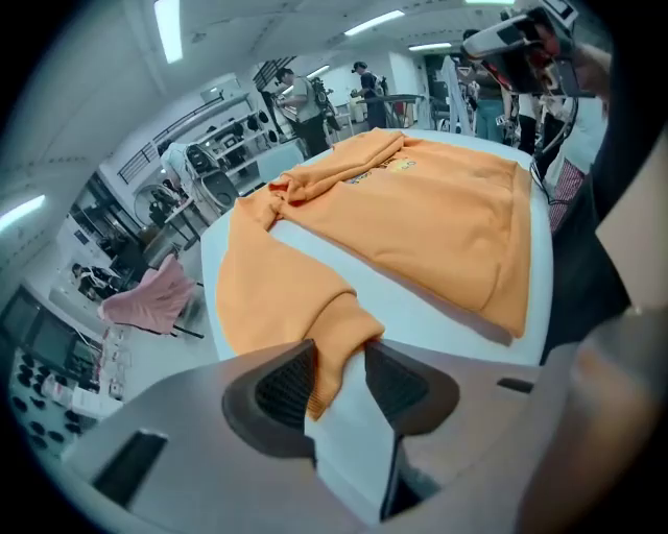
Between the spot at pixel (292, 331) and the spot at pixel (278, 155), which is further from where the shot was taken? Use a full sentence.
In this photo, of the spot at pixel (278, 155) and the spot at pixel (292, 331), the more distant one is the spot at pixel (278, 155).

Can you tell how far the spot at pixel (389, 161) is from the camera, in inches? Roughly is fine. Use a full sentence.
Along the camera's viewing axis, the spot at pixel (389, 161) is 11 inches out.

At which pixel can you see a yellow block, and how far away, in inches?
I can't tell, because I don't see any yellow block.

